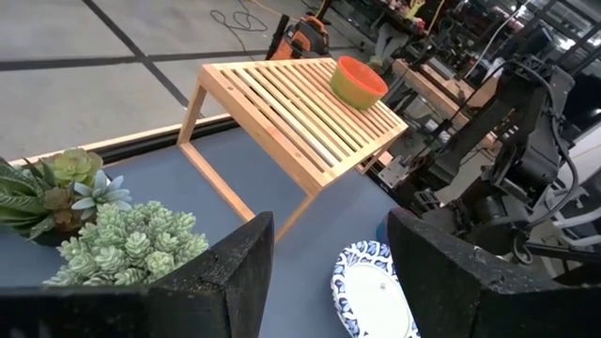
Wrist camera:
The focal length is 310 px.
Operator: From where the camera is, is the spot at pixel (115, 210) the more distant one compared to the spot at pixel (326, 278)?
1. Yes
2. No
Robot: 2. No
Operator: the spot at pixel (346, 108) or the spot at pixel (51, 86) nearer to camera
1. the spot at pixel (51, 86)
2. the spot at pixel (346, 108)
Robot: 2. the spot at pixel (346, 108)
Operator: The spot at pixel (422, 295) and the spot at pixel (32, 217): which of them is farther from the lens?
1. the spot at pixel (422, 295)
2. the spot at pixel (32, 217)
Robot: 2. the spot at pixel (32, 217)
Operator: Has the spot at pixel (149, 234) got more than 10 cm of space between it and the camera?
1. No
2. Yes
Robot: 2. Yes
